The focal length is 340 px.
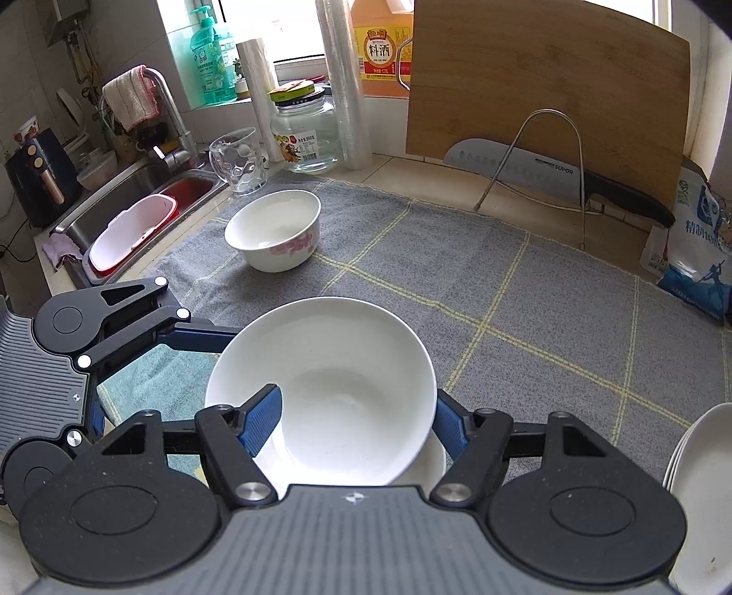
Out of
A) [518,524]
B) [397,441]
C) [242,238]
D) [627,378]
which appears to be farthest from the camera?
[242,238]

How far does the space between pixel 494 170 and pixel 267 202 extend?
10.94 inches

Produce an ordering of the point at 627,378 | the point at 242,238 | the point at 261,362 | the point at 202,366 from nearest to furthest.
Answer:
the point at 261,362 < the point at 627,378 < the point at 202,366 < the point at 242,238

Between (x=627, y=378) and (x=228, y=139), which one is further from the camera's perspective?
(x=228, y=139)

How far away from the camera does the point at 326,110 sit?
46.8cm

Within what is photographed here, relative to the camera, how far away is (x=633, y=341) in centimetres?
24.4

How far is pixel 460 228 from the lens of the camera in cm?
37.7

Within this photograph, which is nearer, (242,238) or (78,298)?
(78,298)

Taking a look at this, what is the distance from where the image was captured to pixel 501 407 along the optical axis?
0.238 metres

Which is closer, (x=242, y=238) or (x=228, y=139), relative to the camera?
(x=242, y=238)

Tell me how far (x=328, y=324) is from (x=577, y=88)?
0.375 m

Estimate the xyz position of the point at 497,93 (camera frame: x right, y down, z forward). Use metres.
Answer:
(0.168, -0.254, 0.309)

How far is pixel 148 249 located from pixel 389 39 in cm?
49.3

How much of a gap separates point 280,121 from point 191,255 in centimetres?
25.1

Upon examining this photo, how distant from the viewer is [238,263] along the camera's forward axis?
0.397m

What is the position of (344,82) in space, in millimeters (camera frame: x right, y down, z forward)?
(-13, -331, 409)

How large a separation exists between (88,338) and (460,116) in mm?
421

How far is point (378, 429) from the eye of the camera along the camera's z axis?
0.491 ft

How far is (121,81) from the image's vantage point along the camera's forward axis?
18.55 inches

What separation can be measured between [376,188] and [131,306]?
0.376 m

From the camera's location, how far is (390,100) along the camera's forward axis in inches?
17.76

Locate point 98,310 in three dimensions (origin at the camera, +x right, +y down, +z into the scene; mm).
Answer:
(-133, -1, 142)

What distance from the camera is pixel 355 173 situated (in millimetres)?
508
